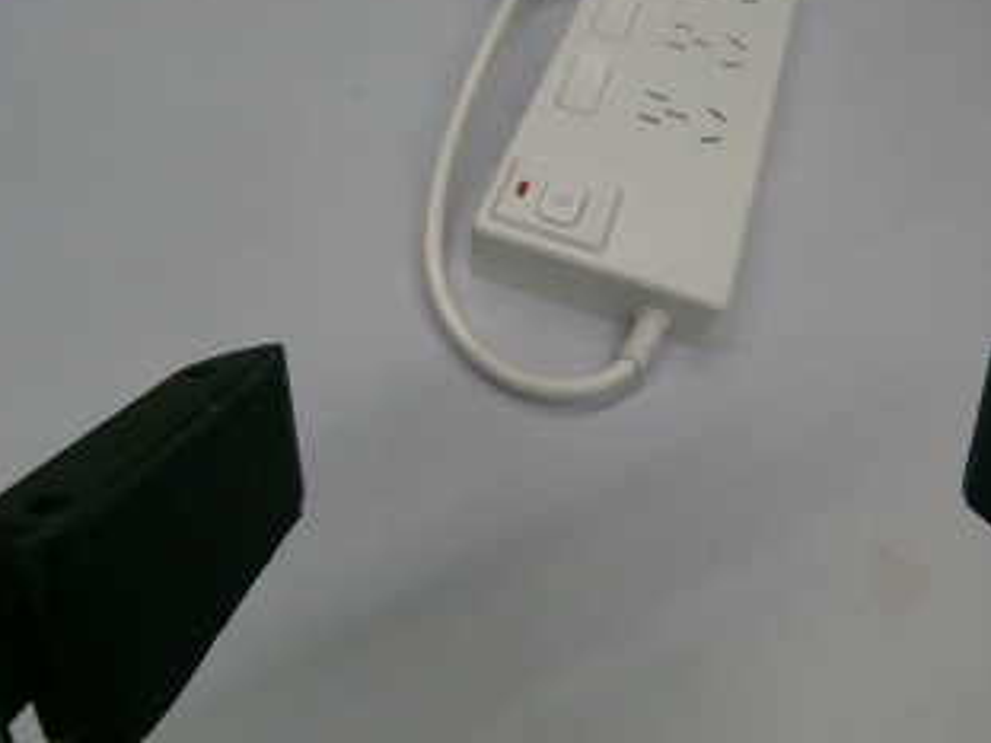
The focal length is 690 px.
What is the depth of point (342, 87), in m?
0.271
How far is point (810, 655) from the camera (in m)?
0.194
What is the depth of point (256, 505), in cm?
8.1
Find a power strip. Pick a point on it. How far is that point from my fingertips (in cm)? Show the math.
Where the fingertips would meet: at (648, 373), depth ≈ 11.2 cm
Power strip: at (616, 205), depth ≈ 22.7 cm
Forward = object depth − fingertip depth = 22.7 − 11.2 = 11.5 cm
Right of the fingertips ≈ 0.0 cm
Down from the fingertips ≈ -5.3 cm
Distance = √(forward² + right² + down²) = √(11.5² + 0.0² + (-5.3)²) = 12.7 cm
